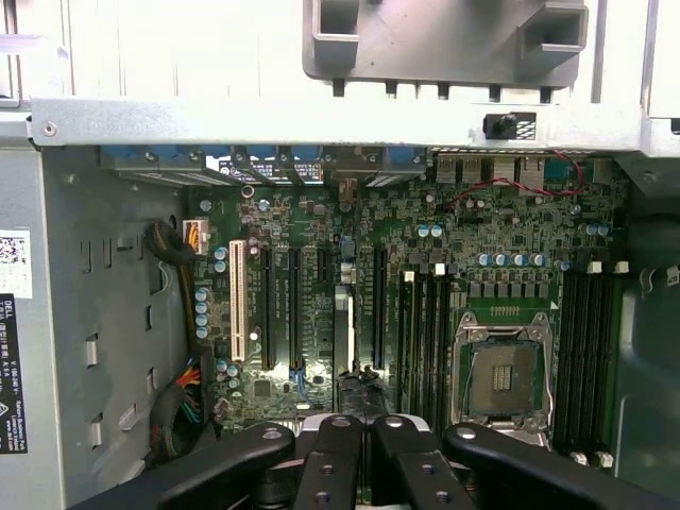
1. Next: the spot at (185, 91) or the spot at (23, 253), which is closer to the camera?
The spot at (23, 253).
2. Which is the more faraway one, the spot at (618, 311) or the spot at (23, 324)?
The spot at (618, 311).
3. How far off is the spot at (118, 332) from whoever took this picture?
Around 0.212 m.
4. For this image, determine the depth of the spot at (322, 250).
Around 0.302 m.
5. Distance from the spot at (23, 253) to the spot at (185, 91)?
Around 0.198 m.
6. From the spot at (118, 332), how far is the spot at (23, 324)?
Around 0.055 m.
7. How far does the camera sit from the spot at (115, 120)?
Around 0.147 m.
